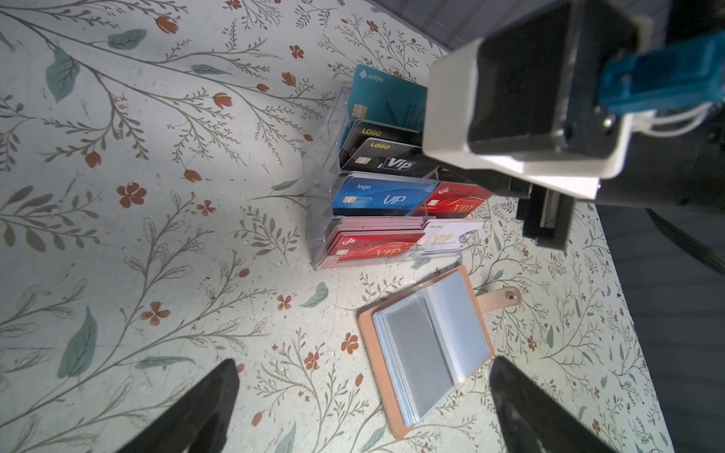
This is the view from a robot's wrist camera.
Which way along the image's horizontal axis does the black VIP credit card at x=376, y=157 need to go to meet the strap at x=504, y=298? Choose left or right.
(A) right
(B) left
Answer: (A) right
Considering only the image's vertical axis, to reach the black VIP credit card at x=376, y=157, which way does the card holder at x=426, y=338 need to move?
(A) up
(B) down
Answer: (A) up
Do your fingertips sit left of the card holder at x=426, y=338?
(A) Yes
(B) No
Answer: (A) Yes
